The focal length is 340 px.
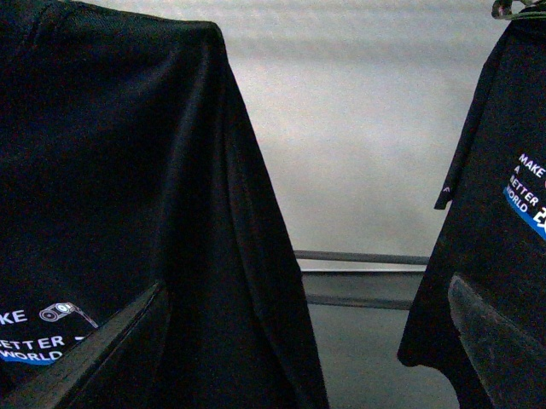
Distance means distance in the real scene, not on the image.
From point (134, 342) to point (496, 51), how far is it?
0.625m

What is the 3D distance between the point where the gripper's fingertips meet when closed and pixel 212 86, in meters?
0.097

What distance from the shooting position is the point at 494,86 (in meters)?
0.522

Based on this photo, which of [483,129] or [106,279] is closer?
[106,279]

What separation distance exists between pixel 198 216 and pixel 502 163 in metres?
0.560

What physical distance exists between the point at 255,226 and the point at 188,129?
0.054m

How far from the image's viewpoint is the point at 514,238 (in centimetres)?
53.7

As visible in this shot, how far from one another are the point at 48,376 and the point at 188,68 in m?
0.123

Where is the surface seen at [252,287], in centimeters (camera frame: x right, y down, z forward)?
(-1.0, 4.0, 17.2)

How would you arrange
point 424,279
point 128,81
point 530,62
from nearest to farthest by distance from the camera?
point 128,81 < point 530,62 < point 424,279

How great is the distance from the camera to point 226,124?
0.504ft

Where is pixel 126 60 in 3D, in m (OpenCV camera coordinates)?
(-0.063, -0.064, 0.144)

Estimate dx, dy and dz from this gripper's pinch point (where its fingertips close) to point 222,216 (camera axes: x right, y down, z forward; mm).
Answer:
(-33, -19, 64)

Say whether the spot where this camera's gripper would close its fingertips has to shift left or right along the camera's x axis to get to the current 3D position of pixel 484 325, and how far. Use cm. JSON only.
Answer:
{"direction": "right", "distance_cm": 4.5}

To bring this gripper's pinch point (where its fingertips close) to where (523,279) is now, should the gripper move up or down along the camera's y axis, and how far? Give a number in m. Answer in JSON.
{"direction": "down", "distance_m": 0.089}

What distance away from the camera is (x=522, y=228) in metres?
0.518

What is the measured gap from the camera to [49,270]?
0.197m

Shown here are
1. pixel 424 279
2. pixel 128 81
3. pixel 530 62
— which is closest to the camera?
pixel 128 81

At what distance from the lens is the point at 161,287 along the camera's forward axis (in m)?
0.094

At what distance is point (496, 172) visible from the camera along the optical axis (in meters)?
0.556

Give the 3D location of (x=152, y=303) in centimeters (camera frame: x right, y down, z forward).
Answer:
(-3.1, 2.5, 8.7)

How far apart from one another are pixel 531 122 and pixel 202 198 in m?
0.526

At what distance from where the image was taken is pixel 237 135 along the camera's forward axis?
155 millimetres

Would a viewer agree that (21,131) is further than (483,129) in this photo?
No

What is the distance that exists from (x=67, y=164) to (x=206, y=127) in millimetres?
69

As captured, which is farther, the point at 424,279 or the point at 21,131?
the point at 424,279

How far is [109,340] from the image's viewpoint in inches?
2.89
